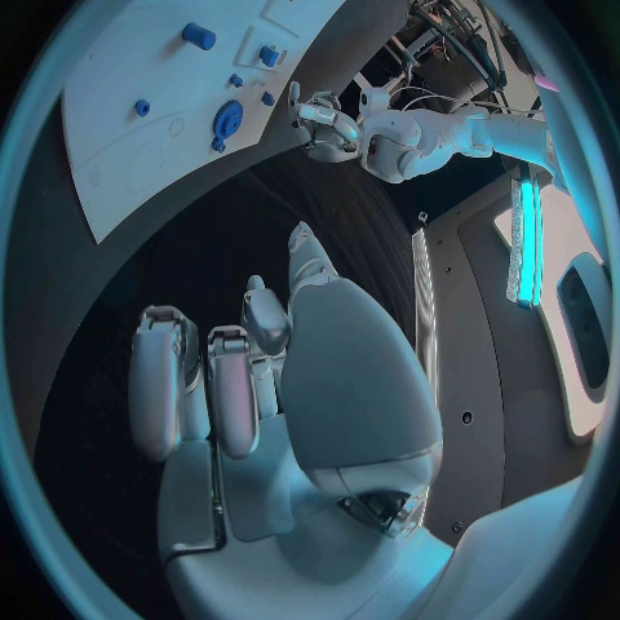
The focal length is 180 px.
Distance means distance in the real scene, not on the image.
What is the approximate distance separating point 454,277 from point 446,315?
1.610 feet

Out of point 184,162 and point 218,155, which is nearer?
point 184,162

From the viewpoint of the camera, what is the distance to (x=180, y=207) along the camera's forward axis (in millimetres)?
293

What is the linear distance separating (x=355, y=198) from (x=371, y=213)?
0.263 m

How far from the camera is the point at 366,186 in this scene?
1.734m

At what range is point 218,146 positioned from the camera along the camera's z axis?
235 millimetres

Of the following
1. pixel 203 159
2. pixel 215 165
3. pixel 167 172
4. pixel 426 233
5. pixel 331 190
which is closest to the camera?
pixel 167 172

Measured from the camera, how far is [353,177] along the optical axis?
154.2cm

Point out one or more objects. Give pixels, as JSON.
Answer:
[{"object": "board", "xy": [128, 116]}]

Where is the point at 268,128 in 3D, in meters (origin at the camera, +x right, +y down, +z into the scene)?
(-0.100, -0.393, 0.367)

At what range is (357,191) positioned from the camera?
150.1cm

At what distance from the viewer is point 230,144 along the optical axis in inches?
10.88

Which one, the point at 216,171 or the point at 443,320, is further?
the point at 443,320

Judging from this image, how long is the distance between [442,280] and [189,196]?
2.388 m

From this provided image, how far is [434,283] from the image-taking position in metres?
1.784

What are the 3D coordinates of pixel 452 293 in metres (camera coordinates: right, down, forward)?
(1.627, -0.139, 1.504)

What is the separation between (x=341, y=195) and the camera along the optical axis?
1253 mm

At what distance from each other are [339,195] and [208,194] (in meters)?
1.102
